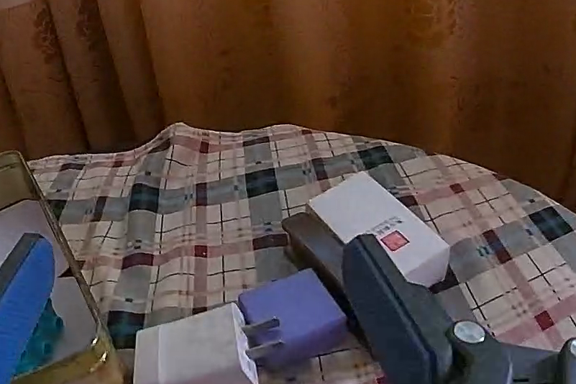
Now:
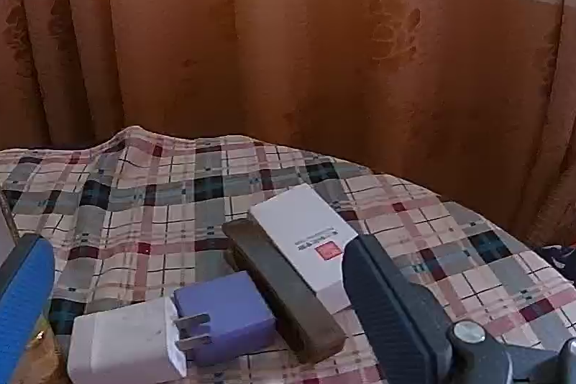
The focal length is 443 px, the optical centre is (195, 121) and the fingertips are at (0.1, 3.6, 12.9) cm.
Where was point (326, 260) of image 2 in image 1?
[393, 252]
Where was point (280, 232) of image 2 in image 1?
[343, 224]
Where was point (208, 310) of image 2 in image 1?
[277, 313]
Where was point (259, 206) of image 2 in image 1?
[317, 197]
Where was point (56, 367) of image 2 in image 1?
out of view
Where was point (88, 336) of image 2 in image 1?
[153, 351]
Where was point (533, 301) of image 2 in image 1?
out of view
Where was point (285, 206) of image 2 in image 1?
[344, 196]
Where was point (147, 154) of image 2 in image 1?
[194, 152]
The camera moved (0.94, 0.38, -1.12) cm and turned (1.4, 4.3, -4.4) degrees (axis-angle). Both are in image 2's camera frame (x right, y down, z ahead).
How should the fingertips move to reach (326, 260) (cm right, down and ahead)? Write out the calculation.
Match in image 1: (393, 252)
Lens distortion: too large to triangulate
Depth by eye ≈ 20.2 cm
Right of the camera ≈ 6.4 cm
Down from the camera ≈ 6.8 cm
Offset = (right, down, depth) - fingertips = (6.4, 6.8, 20.2) - (0.1, 3.6, 12.9) = (6.3, 3.2, 7.3) cm
Between the fingers? no
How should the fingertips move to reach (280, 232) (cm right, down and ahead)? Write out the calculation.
Match in image 1: (343, 224)
Lens distortion: too large to triangulate
Depth by eye ≈ 22.7 cm
Right of the camera ≈ 4.5 cm
Down from the camera ≈ 5.9 cm
Offset = (right, down, depth) - fingertips = (4.5, 5.9, 22.7) - (0.1, 3.6, 12.9) = (4.4, 2.3, 9.8) cm
Between the fingers? no
